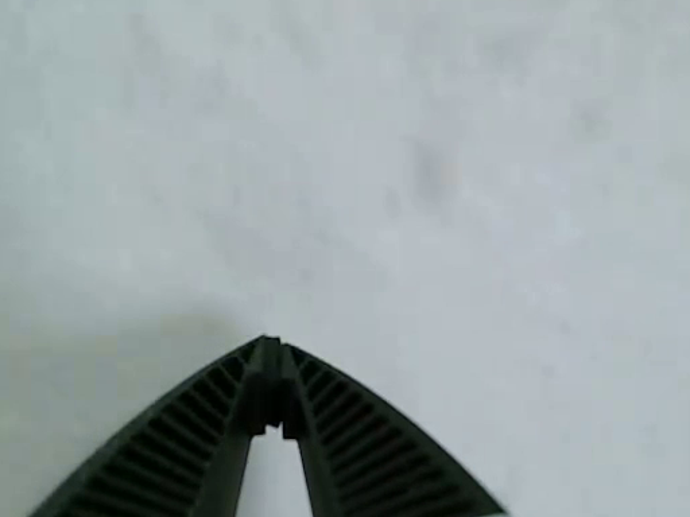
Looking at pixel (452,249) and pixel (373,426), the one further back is pixel (452,249).
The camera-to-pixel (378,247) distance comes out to 146 millimeters.
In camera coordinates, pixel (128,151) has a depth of 146 millimeters.
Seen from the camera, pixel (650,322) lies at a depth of 146 millimeters.
